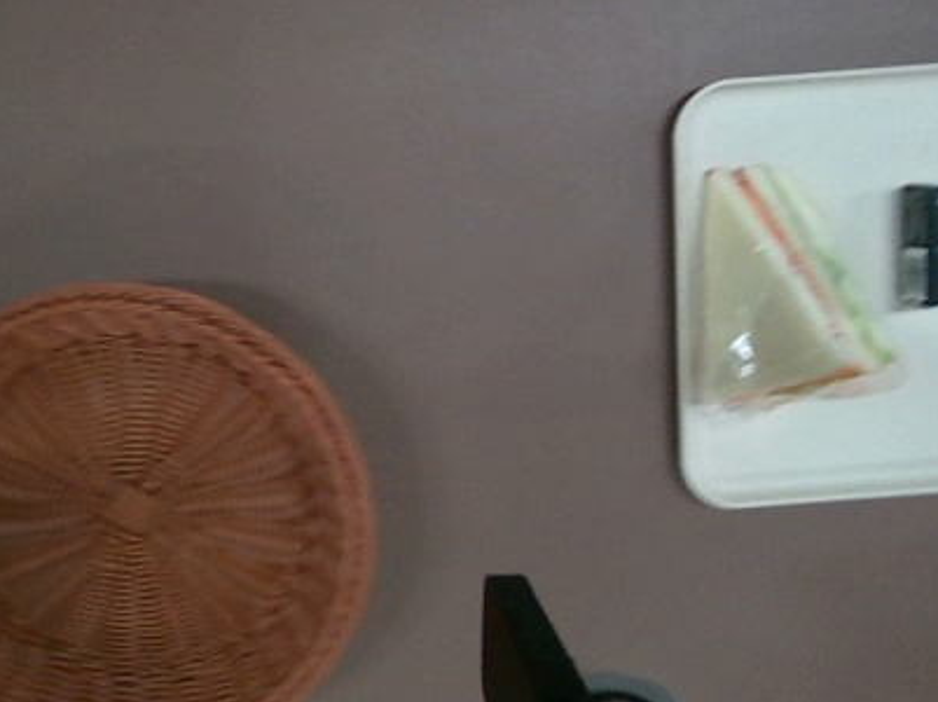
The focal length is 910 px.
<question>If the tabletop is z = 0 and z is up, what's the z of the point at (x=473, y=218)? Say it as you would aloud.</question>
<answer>zero centimetres</answer>
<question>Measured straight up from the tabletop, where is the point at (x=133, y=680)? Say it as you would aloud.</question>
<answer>two centimetres</answer>
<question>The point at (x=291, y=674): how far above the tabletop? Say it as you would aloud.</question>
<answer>five centimetres</answer>
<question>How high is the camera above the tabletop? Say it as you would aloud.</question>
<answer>fifty-six centimetres</answer>
